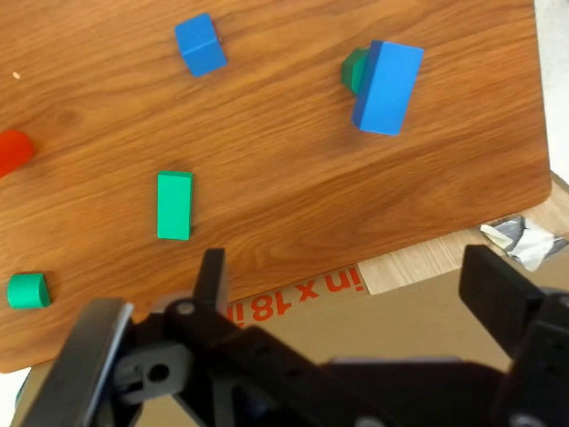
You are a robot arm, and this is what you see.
As the crow flies, the blue block at (389, 89) to the green block at (353, 72) is 4.2 centimetres.
The photo places the blue block at (389, 89) at a depth of 29.1 centimetres.
The green block at (353, 72) appears at a camera distance of 32.2 centimetres.
The range from the camera to the point at (133, 22) is 33.6 centimetres.
The distance from the camera to the point at (370, 59) is 30.2 centimetres.
Looking through the camera, the point at (219, 26) is about 34.2 centimetres away.
The camera sees the point at (335, 311) at a depth of 39.2 centimetres.
Between the point at (536, 351) and the point at (370, 59), the distance is 25.0 centimetres.
